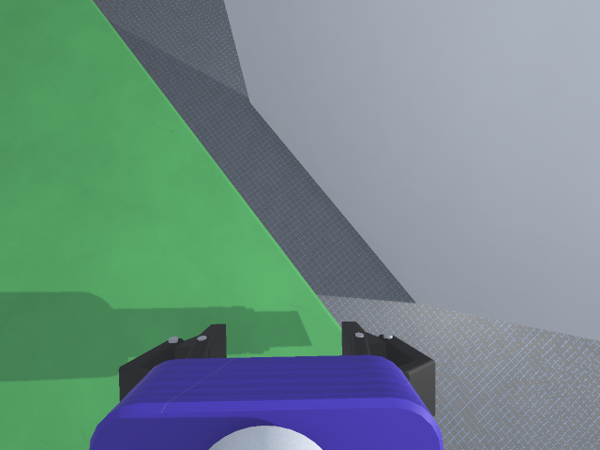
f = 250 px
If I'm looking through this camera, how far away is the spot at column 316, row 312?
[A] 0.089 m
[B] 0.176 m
B

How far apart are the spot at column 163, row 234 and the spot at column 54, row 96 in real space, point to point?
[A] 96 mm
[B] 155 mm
B

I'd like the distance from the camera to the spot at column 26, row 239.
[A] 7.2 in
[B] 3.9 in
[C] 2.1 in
A

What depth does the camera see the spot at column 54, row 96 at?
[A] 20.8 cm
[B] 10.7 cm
A

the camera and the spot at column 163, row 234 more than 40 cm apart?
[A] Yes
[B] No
B

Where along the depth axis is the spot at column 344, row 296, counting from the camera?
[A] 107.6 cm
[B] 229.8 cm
A

